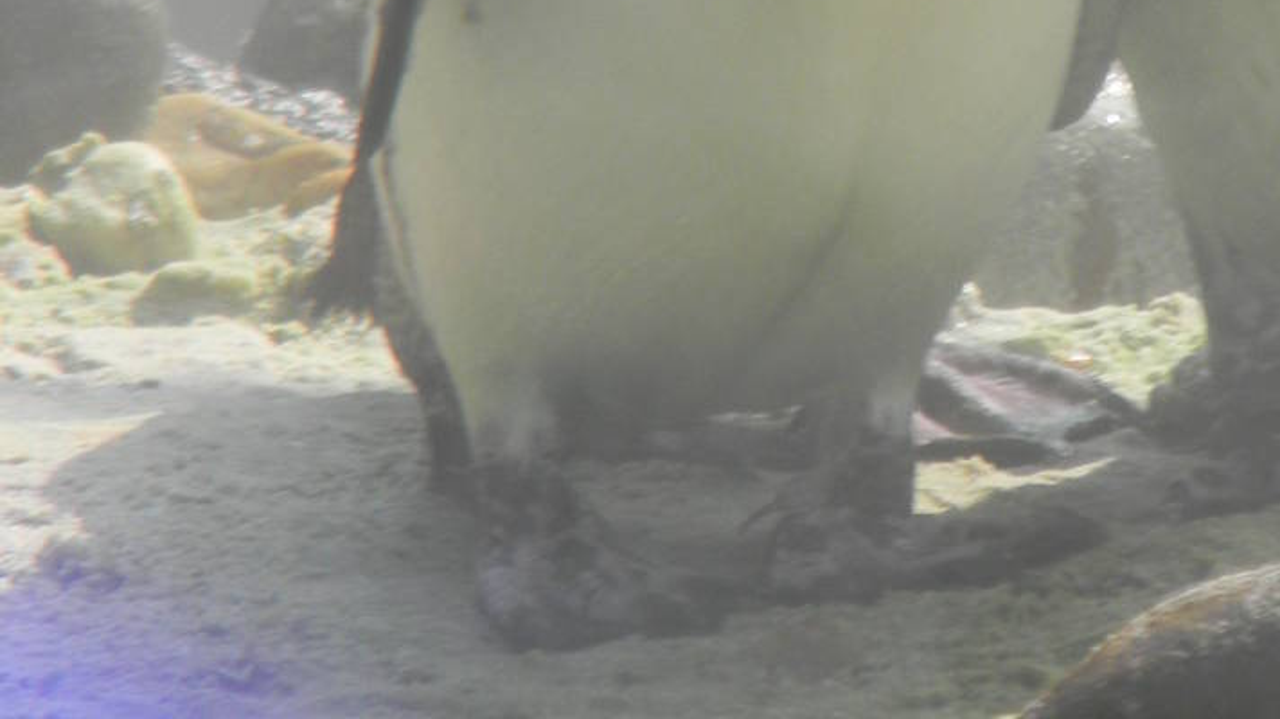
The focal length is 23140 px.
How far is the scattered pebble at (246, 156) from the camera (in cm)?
767.8
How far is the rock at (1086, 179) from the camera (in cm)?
754.2
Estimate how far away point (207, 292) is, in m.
7.505
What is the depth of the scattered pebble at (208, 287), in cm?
751.4
